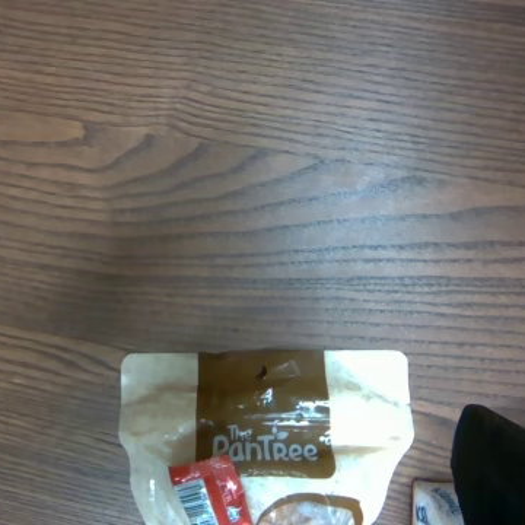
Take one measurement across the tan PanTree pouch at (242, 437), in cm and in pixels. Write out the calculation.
Actual span ≈ 15.5 cm
Endpoints: (120, 437), (411, 437)
Span in the image = 411 - 120 = 291 px
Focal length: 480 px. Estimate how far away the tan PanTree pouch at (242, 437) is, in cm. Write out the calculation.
Depth = focal length · actual span / span in the image = 480 · 15.5 / 291 = 25.6 cm
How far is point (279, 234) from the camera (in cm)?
25.8
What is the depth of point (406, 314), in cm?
25.3
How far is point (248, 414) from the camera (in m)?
0.249
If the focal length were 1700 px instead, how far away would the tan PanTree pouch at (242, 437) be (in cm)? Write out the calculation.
Depth = focal length · actual span / span in the image = 1700 · 15.5 / 291 = 90.5 cm
